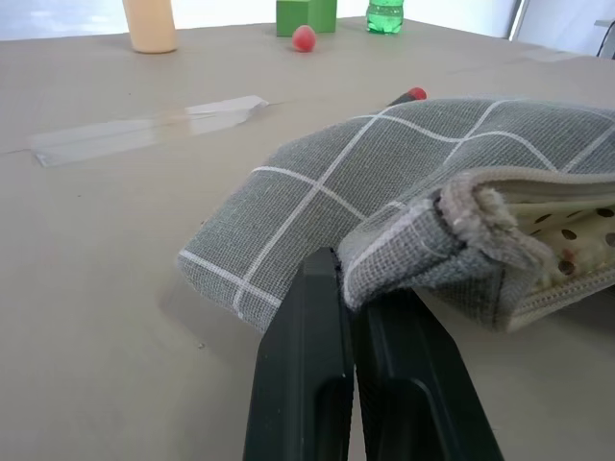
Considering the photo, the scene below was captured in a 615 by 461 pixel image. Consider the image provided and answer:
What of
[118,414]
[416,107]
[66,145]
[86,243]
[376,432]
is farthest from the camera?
[66,145]

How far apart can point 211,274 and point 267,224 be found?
0.022m

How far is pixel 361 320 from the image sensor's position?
6.7 centimetres

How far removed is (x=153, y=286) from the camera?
0.481 ft

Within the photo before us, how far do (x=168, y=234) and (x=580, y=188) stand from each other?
0.507 ft

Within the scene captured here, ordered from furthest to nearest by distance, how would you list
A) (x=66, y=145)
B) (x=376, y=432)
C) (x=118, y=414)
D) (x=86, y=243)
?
(x=66, y=145)
(x=86, y=243)
(x=118, y=414)
(x=376, y=432)

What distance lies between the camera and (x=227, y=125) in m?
0.287

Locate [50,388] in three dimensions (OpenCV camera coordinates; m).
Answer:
(-0.077, 0.047, 0.112)

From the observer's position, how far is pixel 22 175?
22.2cm

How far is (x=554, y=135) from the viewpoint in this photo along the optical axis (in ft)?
0.350

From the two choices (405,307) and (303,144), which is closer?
(405,307)

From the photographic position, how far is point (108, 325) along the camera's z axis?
131 millimetres

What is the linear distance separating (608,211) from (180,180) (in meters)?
0.195

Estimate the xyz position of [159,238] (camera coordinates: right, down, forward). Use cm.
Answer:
(-6.8, 0.3, 17.1)

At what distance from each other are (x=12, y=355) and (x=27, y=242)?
67 millimetres

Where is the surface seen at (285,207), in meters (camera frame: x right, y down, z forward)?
(-0.007, -0.007, 0.113)

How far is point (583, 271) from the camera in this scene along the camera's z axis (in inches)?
3.78

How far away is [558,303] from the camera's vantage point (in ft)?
0.305

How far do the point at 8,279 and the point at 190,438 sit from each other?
0.107 metres

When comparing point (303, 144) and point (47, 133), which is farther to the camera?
point (47, 133)

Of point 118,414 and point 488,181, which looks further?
point 118,414

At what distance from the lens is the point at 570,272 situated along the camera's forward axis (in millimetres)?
96

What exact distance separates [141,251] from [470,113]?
0.460 feet
